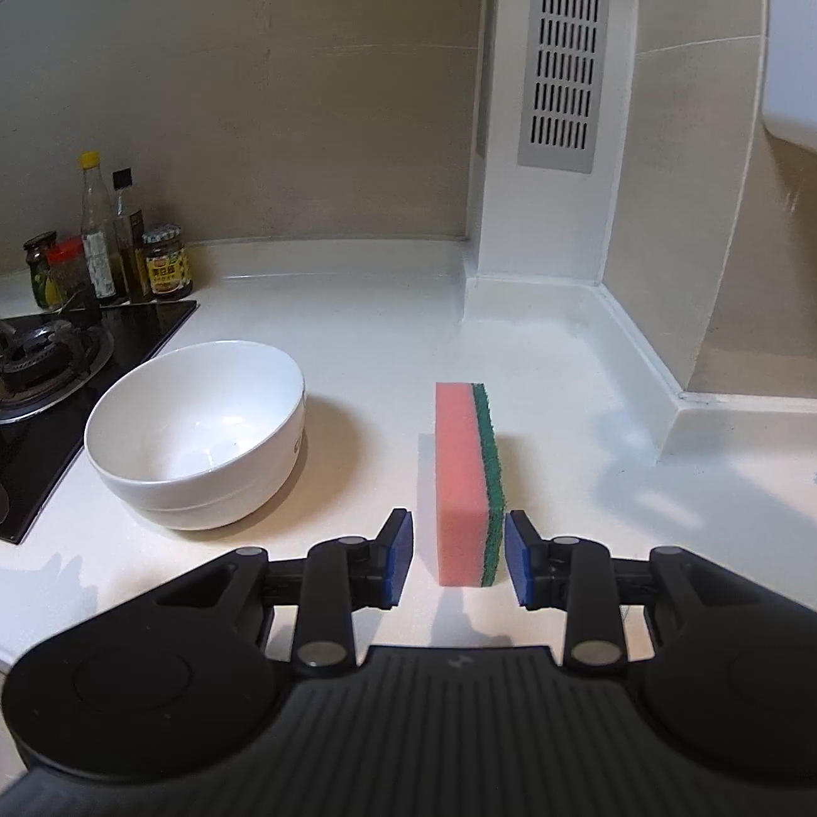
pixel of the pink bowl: No pink bowl in view
the sponge_width: 0.034 m
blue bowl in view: 0
